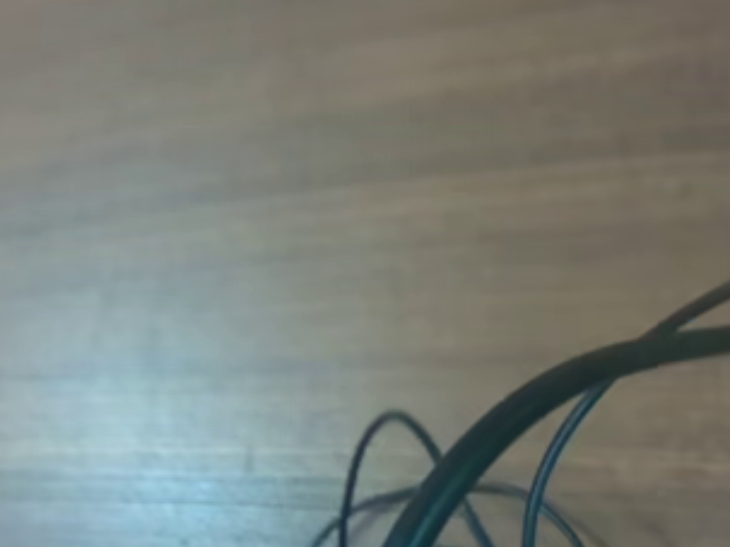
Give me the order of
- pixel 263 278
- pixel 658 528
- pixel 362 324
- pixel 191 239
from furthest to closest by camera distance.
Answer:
pixel 191 239
pixel 263 278
pixel 362 324
pixel 658 528

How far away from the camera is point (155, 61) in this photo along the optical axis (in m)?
0.50

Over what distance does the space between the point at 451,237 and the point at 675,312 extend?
0.350ft

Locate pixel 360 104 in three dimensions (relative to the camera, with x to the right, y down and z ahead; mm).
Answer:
(-3, -91, 432)

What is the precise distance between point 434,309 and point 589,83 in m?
0.14

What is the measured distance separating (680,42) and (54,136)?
369mm

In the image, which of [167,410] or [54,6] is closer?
[167,410]

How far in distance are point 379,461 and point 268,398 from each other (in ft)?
0.21

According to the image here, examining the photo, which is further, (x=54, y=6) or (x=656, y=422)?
(x=54, y=6)

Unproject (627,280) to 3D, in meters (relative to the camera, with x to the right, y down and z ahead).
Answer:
(0.114, 0.004, 0.343)

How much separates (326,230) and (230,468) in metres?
0.13

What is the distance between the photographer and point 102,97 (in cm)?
50.2

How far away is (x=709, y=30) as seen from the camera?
385 millimetres

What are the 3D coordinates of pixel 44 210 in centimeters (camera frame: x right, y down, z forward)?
(-19.6, -3.8, 47.6)

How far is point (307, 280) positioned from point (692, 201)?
0.597 ft

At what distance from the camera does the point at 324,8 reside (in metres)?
0.47

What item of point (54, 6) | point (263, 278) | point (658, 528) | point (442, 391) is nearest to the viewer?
point (658, 528)

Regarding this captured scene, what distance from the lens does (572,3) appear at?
416mm

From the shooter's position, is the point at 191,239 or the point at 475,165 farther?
the point at 191,239

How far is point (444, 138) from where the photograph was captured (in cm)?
40.6

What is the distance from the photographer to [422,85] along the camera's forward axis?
1.392 feet

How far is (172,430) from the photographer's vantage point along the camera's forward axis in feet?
1.25

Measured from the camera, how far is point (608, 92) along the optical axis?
38.7 cm
